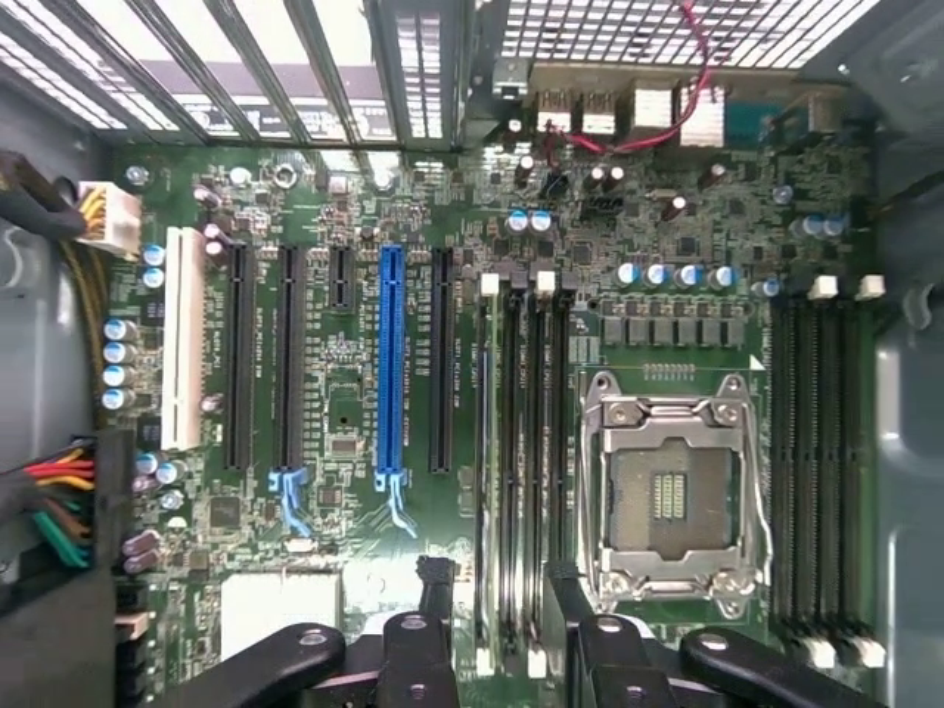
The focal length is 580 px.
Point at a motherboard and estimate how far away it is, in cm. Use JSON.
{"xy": [503, 360], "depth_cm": 24.1}
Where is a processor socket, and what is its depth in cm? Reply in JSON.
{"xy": [673, 527], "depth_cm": 24.1}
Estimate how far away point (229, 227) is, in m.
0.237
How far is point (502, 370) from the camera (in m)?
0.241
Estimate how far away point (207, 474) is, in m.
0.236
